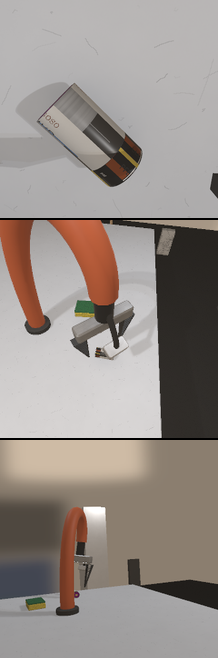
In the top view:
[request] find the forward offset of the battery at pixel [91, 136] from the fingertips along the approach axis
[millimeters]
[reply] 28 mm
